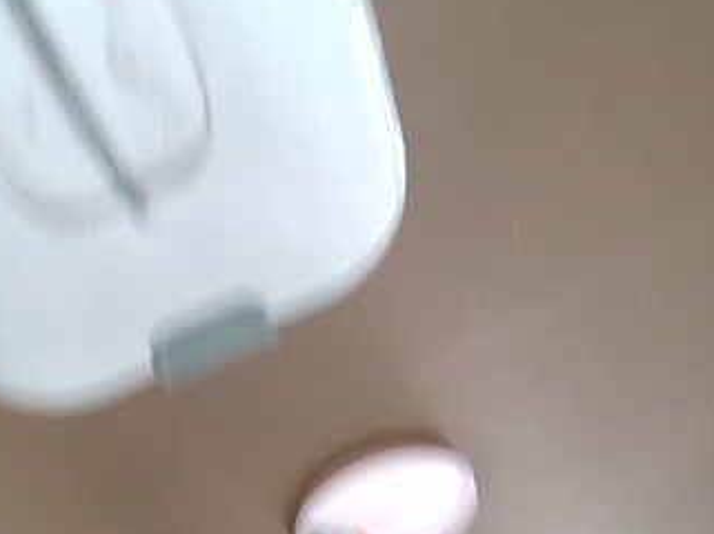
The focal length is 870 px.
Quick one: depth of the spot at (423, 292), in cm? Digits only. 66.9
Quick one: depth of the spot at (56, 332), in cm? Digits only. 38.9
Quick one: depth of the spot at (25, 441), in cm? Digits only. 62.3
Quick one: depth of the spot at (256, 334), in cm? Digits only. 42.6
Quick one: depth of the spot at (350, 36), in cm? Digits only. 35.3
